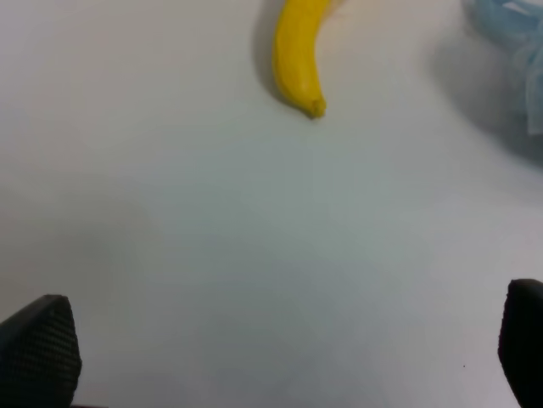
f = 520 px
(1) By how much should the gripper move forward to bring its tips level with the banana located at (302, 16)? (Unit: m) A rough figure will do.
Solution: That'd be 0.29 m.
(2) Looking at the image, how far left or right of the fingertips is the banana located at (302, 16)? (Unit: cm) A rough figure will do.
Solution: 2 cm to the right to line up with the banana located at (302, 16).
